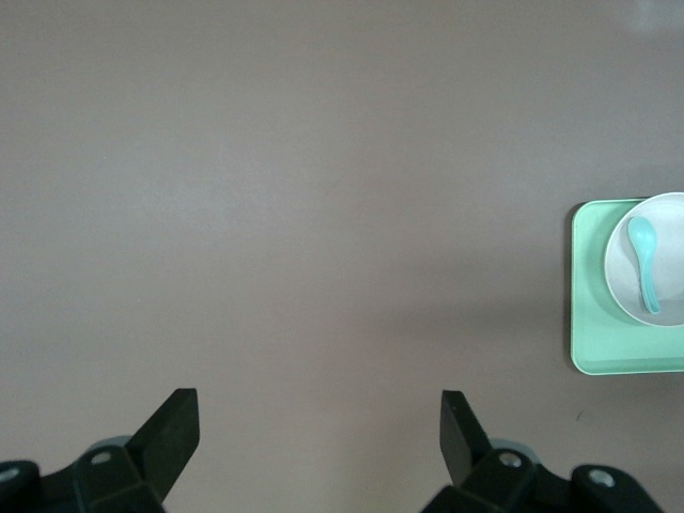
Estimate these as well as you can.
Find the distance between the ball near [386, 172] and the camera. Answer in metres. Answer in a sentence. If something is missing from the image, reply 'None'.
None
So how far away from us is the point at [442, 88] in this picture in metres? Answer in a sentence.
It's about 0.601 m away.
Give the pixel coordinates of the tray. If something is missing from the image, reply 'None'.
[597, 332]
